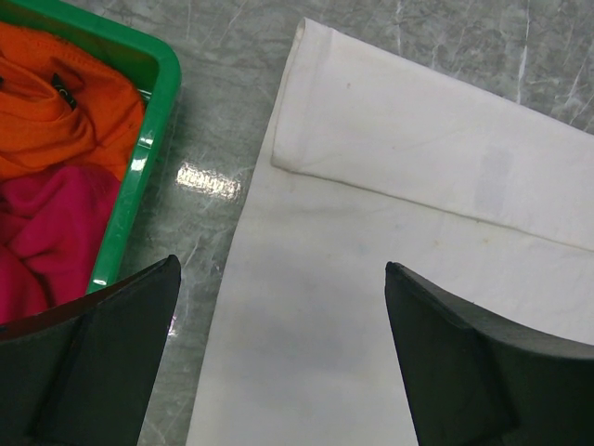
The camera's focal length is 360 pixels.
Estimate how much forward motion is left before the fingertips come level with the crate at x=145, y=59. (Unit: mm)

130 mm

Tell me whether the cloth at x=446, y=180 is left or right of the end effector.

Right

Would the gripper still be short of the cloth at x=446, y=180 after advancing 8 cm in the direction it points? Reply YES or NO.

YES

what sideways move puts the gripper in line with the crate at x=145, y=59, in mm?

Left by 86 mm

